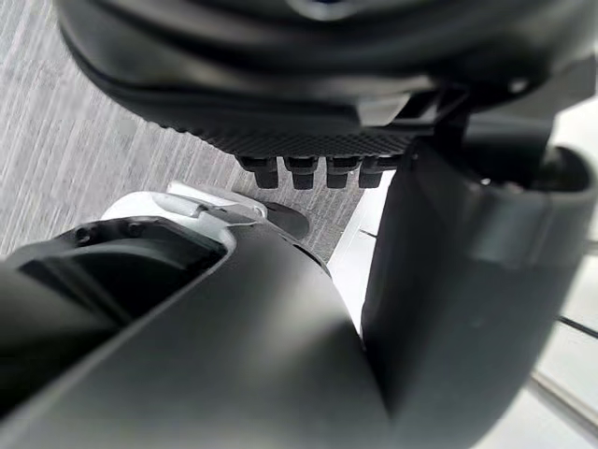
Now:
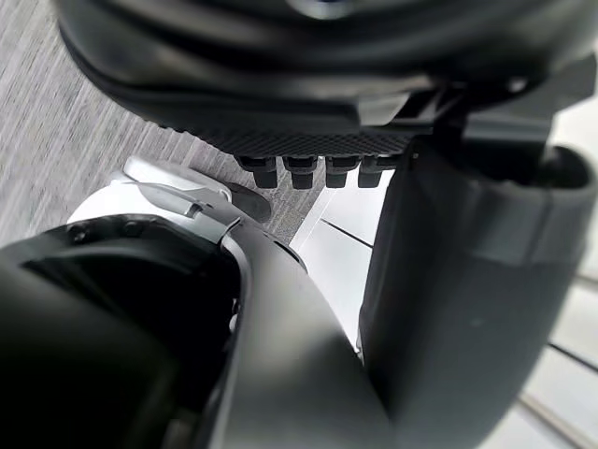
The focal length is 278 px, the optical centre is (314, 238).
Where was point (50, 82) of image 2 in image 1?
[112, 126]
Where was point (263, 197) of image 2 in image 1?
[300, 214]
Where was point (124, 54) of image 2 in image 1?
on the gripper
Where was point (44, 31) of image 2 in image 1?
hidden
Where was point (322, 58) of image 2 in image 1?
on the gripper
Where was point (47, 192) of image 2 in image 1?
hidden
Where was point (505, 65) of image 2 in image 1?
on the gripper
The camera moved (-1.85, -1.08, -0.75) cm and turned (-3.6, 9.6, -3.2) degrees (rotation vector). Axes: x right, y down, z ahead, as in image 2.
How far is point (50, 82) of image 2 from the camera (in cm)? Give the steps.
In image 1: (112, 126)
Lens distortion: too large to triangulate
Depth ≈ 49.4 cm
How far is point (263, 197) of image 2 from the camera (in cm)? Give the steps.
In image 1: (300, 214)
Lens distortion: small
Corrected for the turn = (300, 214) rotated by (3.6, -9.6, 3.2) degrees = (254, 193)
Parallax in x = 254 − 263 = -9 px, too small to triangulate
Depth ≈ 65.3 cm
